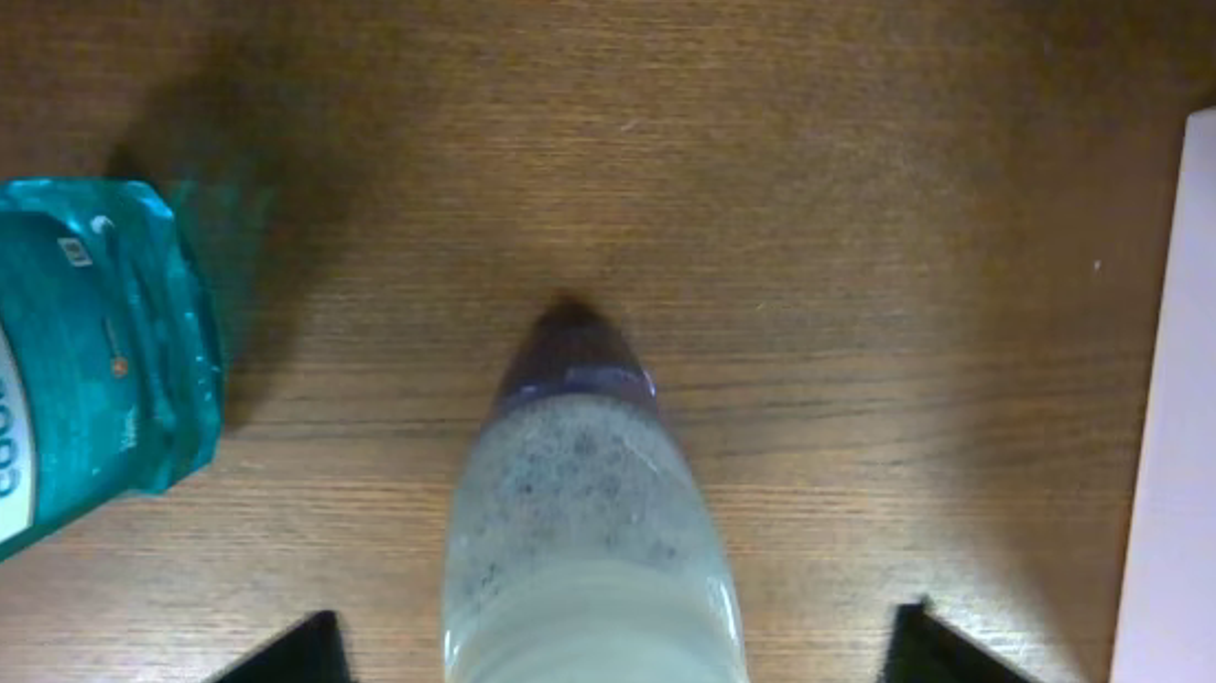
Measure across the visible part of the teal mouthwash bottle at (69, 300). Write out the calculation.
True span ≈ 7.4 cm
Opposite edges: (69, 179), (69, 521)
Span in the image = 521 − 179 = 342 px
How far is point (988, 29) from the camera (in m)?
0.187
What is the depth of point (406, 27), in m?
0.181
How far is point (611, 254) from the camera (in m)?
0.196
